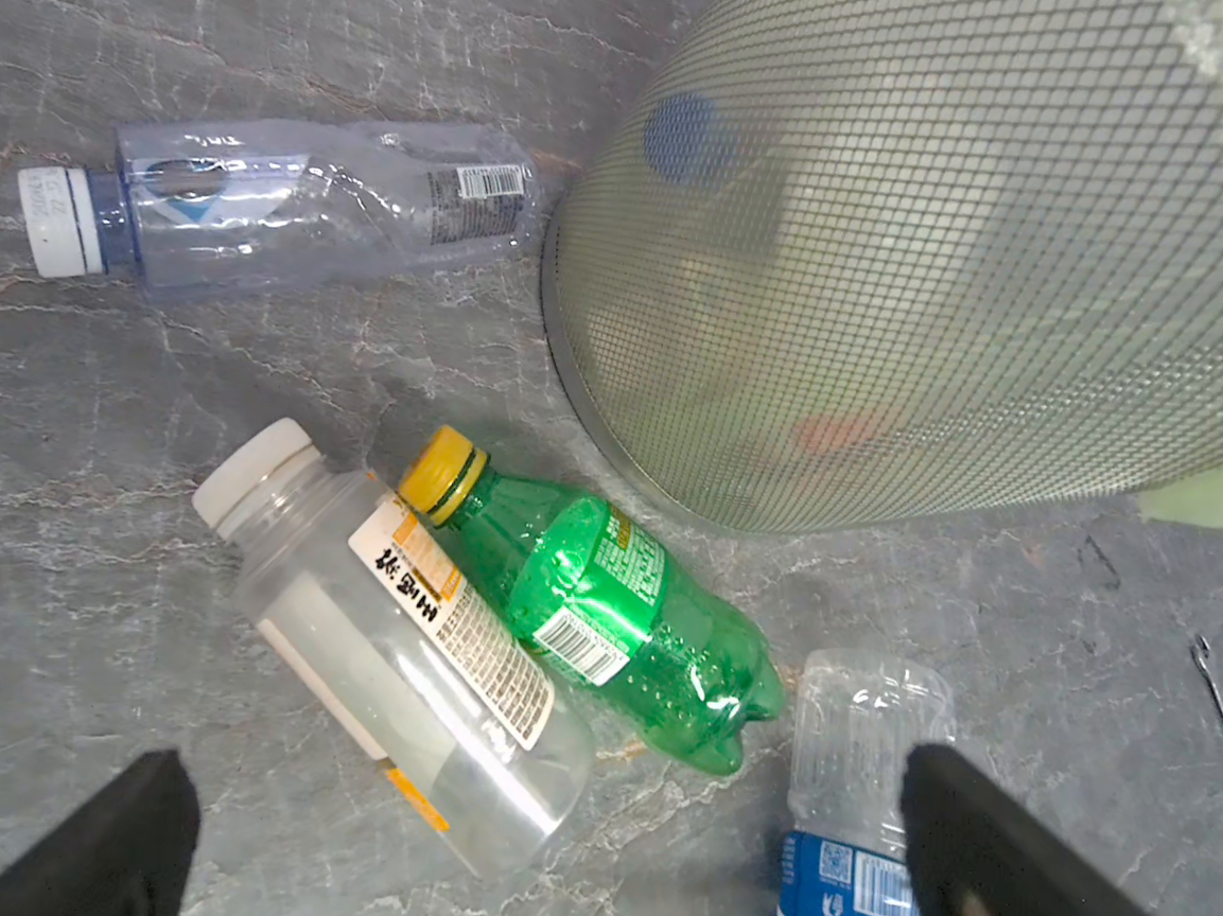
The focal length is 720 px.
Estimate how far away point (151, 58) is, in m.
0.292
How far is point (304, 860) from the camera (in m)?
0.237
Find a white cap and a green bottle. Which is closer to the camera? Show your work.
White cap: pixel (64, 231), depth ≈ 22.2 cm
Green bottle: pixel (579, 580), depth ≈ 24.7 cm
Comparison: 22.2 < 24.7
Closer to the camera: white cap
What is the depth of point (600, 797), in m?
0.289
